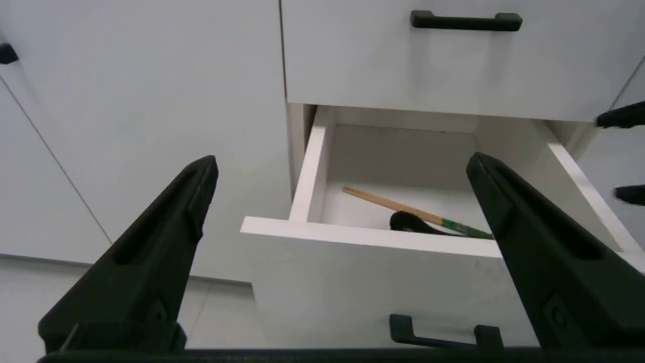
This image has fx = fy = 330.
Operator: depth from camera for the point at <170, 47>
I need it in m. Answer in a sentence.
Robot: Seen from the camera, the point at <170, 47> lies at a depth of 0.373 m.
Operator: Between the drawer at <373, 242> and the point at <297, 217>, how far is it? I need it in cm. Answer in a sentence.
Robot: Measured in 3D, the distance from the point at <297, 217> to the drawer at <373, 242> is 9.3 cm.
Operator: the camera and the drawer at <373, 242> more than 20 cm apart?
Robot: yep
